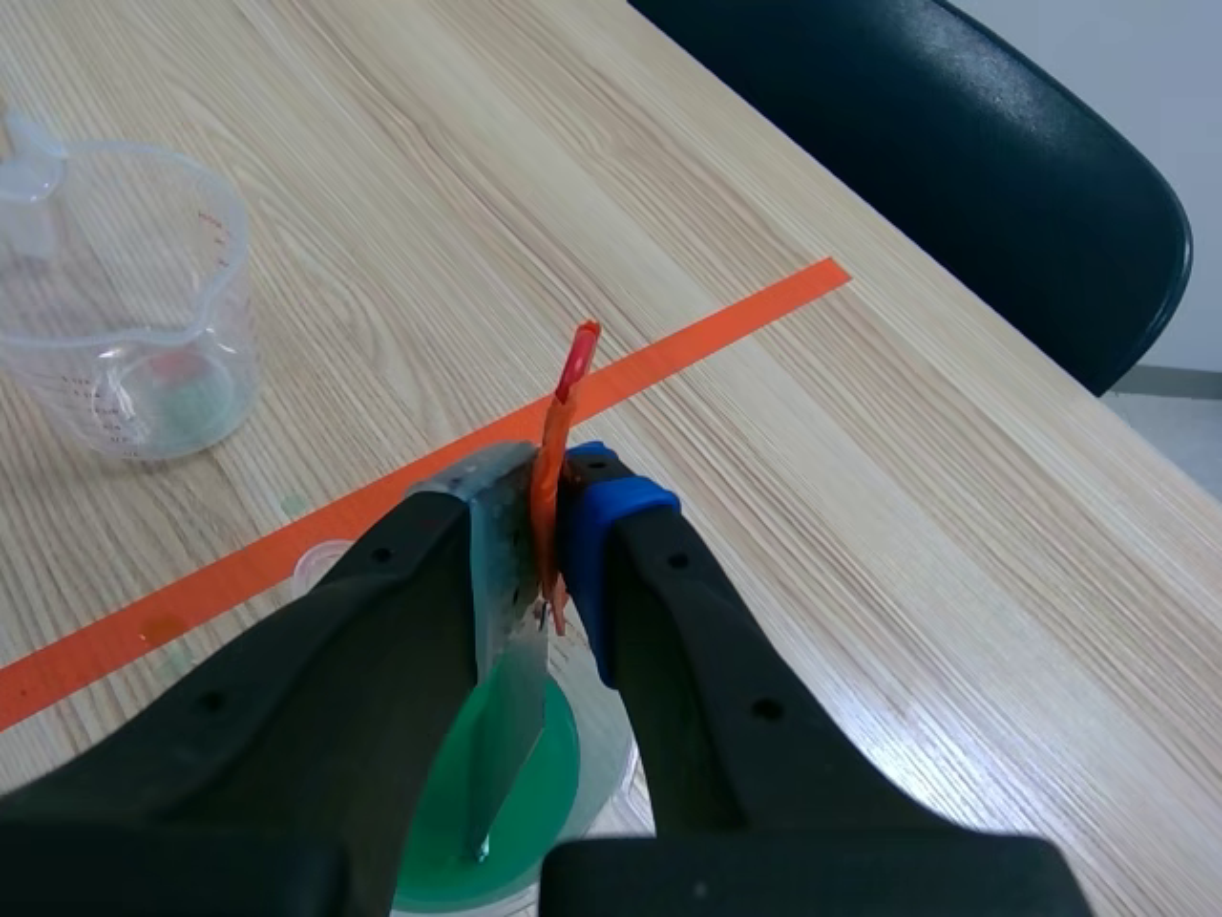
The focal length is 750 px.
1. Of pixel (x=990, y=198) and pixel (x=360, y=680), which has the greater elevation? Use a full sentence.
The one that's higher is pixel (x=360, y=680).
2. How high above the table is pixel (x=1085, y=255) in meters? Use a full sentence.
Measured up from the table, pixel (x=1085, y=255) is at 0.034 m.
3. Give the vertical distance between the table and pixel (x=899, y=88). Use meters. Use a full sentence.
Relative to the table, the height of pixel (x=899, y=88) is 0.039 m.
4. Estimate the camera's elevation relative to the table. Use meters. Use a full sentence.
The lens's height over the table is 0.277 m.
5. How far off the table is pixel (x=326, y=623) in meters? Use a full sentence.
Relative to the table, the height of pixel (x=326, y=623) is 0.201 m.
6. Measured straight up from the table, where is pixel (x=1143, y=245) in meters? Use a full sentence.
Measured up from the table, pixel (x=1143, y=245) is at 0.053 m.
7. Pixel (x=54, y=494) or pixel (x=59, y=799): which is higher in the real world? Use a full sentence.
Of pixel (x=54, y=494) and pixel (x=59, y=799), pixel (x=59, y=799) is higher.
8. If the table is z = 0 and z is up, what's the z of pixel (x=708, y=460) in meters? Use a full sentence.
Measured up from the table, pixel (x=708, y=460) is at 0.000 m.
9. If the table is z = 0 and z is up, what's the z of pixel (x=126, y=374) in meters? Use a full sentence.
Measured up from the table, pixel (x=126, y=374) is at 0.062 m.
